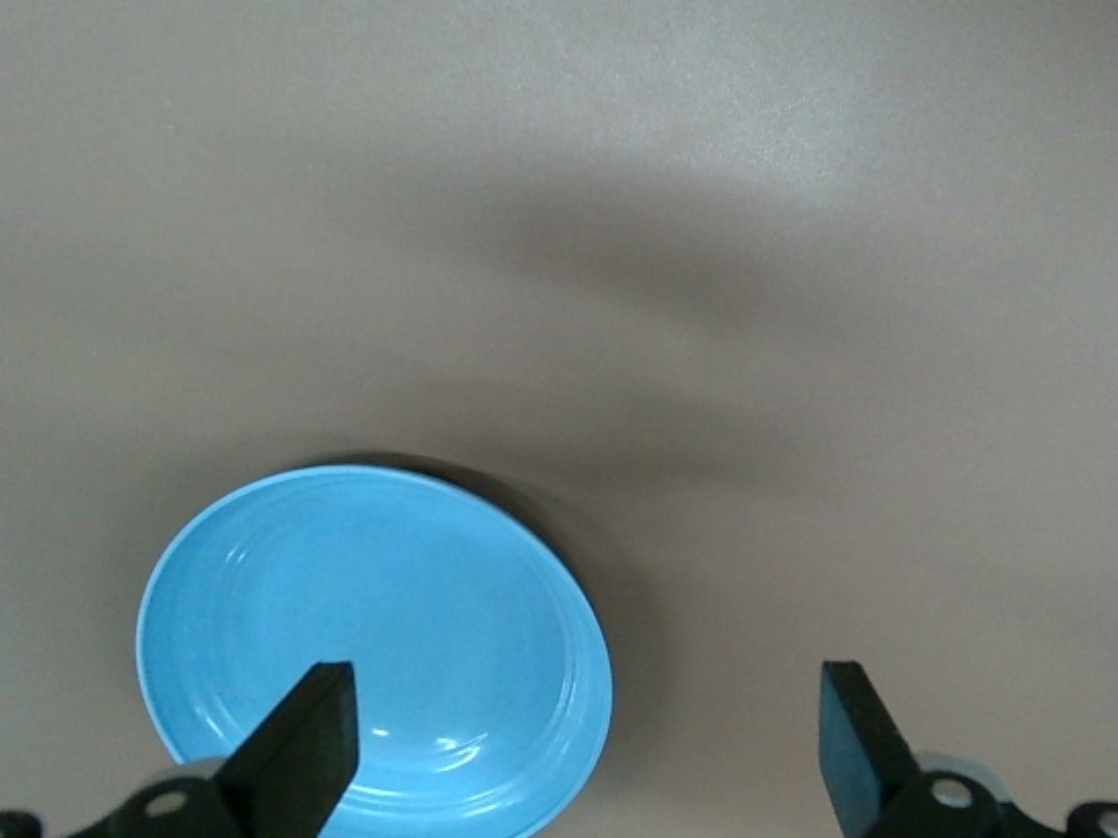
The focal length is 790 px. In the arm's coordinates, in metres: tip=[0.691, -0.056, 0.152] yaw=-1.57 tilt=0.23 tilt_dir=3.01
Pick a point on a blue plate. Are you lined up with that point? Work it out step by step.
Blue plate: pixel (397, 574)
Going straight down, the gripper lands at: (626, 410)
Gap right in the picture ~ -0.099 m
Gap up in the picture ~ -0.070 m
Picture right, in the arm's axes = (cos(yaw), sin(yaw)) = (cos(-1.57), sin(-1.57)) = (0.001, -1.000)
Picture up, in the arm's axes = (-sin(yaw), cos(yaw)) = (1.000, 0.001)
Move = gap right * picture right + gap up * picture up = -0.099 * (0.001, -1.000) + (-0.070) * (1.000, 0.001) = (-0.070, 0.099) m
Goal = tip + move = (0.691, -0.056) + (-0.070, 0.099) = (0.621, 0.043) m
Distance to move = sqrt((-0.070)**2 + 0.099**2) = 0.121 m
Lined up (within 0.02 m)? 0.121 >= 0.02, so no
